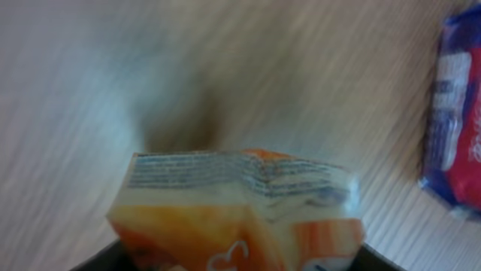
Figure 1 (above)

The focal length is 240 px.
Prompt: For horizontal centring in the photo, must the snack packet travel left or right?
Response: left

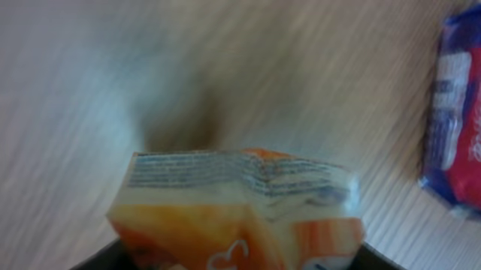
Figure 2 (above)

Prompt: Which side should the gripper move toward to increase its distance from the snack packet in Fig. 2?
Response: left

